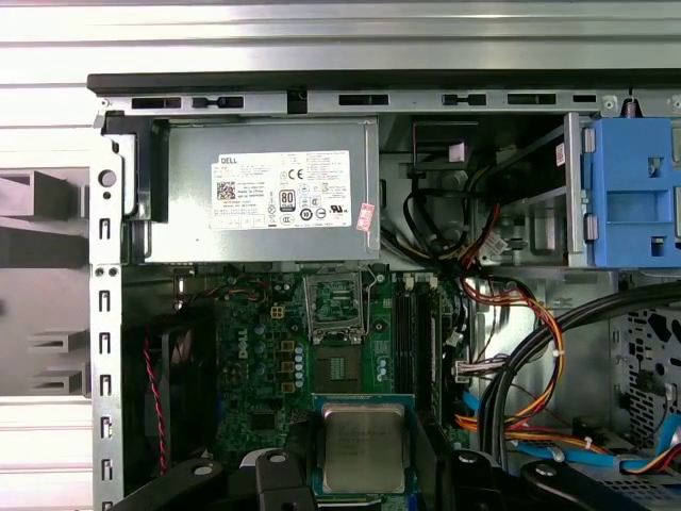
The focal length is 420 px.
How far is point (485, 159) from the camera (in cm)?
37.2
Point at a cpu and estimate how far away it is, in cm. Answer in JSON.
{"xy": [363, 448], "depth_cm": 15.0}
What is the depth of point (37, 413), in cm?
38.6
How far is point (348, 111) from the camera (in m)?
0.23
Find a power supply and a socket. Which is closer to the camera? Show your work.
Power supply: pixel (267, 192), depth ≈ 23.5 cm
Socket: pixel (338, 368), depth ≈ 37.4 cm
Depths: 23.5 < 37.4
Closer: power supply
